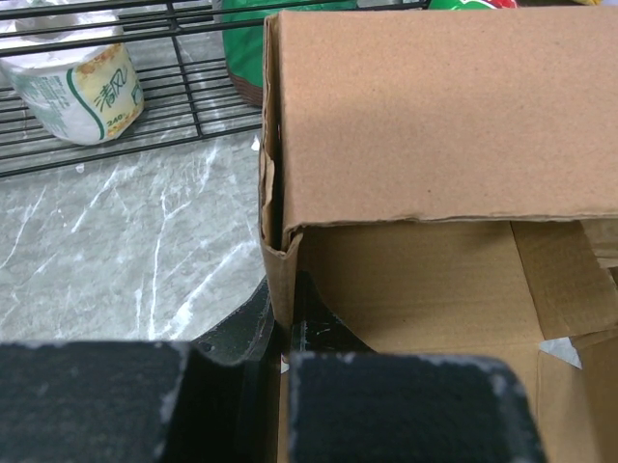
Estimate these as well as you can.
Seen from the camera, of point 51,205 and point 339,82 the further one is point 51,205.
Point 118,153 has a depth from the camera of 37.4 cm.
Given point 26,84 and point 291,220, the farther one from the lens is point 26,84.
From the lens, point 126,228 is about 35.5 cm away.
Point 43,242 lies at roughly 34.0 cm from the camera.
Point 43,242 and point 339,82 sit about 36.5 cm from each other.
